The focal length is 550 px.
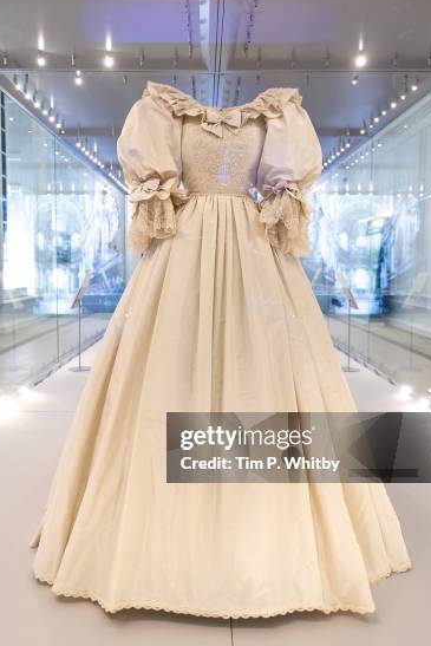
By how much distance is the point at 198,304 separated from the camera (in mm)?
1585

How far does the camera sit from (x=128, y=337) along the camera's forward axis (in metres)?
1.62

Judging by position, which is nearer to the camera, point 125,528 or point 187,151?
point 125,528

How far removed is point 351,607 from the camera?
54.6 inches

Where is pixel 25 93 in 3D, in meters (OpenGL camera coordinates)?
(-1.33, 1.61, -3.90)

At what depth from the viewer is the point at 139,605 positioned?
1.37m

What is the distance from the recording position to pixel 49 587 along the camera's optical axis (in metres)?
1.57

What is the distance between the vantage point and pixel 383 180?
470cm

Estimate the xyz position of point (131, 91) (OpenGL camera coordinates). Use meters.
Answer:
(-0.56, 1.54, -3.69)

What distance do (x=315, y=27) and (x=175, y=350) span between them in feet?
8.26

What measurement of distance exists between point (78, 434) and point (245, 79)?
2.69m

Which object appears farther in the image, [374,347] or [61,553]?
[374,347]

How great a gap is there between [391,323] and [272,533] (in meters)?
3.54

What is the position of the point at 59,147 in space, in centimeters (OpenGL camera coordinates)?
(-123, 138, -437)

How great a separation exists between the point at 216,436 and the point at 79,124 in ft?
10.5

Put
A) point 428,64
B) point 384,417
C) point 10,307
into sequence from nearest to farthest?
point 384,417, point 428,64, point 10,307

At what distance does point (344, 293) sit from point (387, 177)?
1182 millimetres

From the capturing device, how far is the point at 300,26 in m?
3.17

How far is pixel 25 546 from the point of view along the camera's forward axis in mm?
1835

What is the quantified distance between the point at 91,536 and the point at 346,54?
3227mm

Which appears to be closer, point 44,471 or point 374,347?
point 44,471

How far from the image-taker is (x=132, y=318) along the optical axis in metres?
1.64

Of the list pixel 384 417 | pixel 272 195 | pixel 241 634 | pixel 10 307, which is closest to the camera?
pixel 241 634
